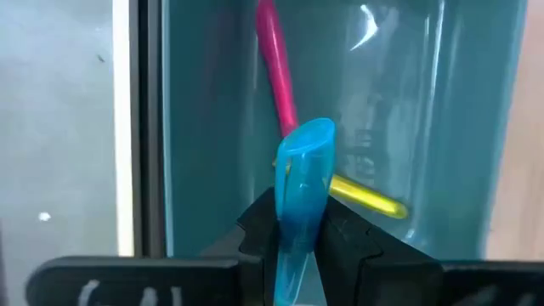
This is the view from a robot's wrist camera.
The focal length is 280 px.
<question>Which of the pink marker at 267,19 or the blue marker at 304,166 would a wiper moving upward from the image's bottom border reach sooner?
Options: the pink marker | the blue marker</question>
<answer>the blue marker</answer>
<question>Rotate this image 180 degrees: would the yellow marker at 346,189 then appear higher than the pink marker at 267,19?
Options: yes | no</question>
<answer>yes</answer>
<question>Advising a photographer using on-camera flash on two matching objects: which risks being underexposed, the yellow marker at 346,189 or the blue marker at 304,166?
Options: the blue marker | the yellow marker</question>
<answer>the yellow marker</answer>
